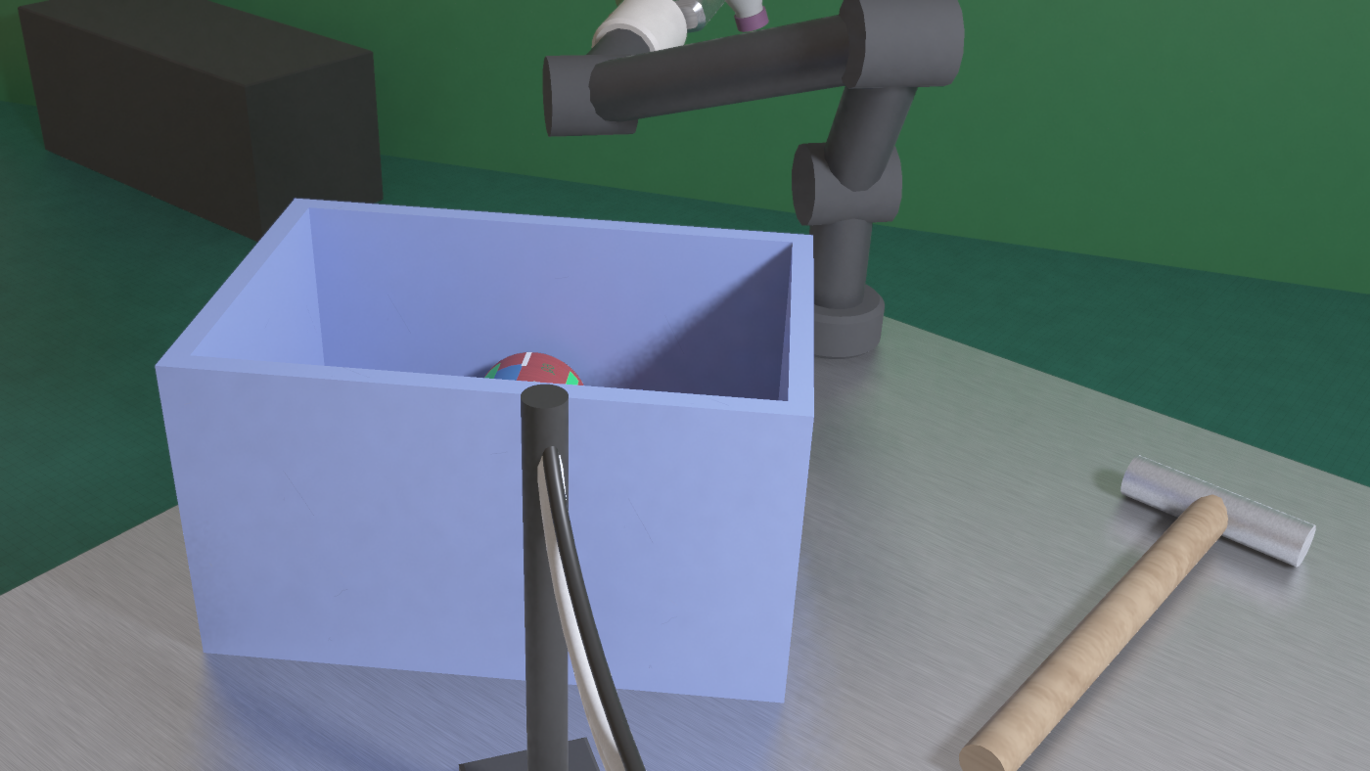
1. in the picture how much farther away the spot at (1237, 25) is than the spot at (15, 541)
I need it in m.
approx. 0.825 metres
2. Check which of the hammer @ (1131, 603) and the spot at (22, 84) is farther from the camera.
the spot at (22, 84)
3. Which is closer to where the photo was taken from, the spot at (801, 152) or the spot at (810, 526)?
the spot at (810, 526)
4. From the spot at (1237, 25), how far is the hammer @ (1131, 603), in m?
approx. 2.674 metres
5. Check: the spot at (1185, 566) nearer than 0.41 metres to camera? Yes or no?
no
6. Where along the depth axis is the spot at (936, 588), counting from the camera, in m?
approx. 0.793 metres
